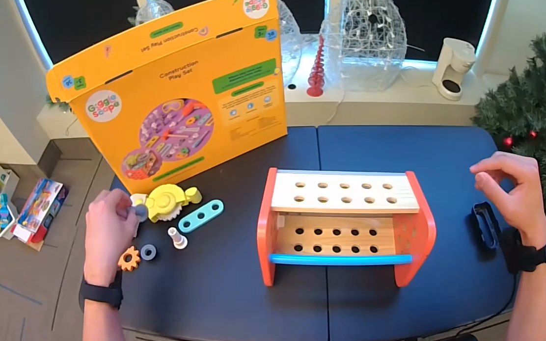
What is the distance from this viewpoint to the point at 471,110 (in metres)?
1.19

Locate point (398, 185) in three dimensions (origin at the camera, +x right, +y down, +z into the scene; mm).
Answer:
(198, 26, 450)

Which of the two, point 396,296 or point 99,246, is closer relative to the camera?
point 99,246

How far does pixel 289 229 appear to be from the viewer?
1.817 ft

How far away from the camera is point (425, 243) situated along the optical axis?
0.38 metres

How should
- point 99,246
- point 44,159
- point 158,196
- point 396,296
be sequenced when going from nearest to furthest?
point 99,246 < point 396,296 < point 158,196 < point 44,159

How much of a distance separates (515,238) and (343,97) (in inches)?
41.18

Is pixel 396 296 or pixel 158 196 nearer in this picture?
pixel 396 296

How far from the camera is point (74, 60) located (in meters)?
0.36

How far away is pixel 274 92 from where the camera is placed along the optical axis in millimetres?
600

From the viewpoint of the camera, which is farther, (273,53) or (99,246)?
(273,53)

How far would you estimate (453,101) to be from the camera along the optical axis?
3.975 feet

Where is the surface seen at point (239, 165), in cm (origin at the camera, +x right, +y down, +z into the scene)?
(-7.4, -1.1, 67.2)

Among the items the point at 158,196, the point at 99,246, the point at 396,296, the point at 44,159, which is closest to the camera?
the point at 99,246

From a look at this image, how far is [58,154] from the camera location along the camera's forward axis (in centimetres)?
153.9

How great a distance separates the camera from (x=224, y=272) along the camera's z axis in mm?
535

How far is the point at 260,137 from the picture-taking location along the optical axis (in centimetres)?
67.3

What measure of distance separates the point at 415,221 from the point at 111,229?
0.44 meters

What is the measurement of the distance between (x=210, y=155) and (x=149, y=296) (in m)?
0.32

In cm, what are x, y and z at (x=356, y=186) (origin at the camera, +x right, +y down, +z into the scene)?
(13.0, 2.5, 45.9)

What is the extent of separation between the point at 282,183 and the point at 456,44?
45.08 inches

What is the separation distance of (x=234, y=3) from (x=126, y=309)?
587 millimetres

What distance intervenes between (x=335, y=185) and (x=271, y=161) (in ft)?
0.78
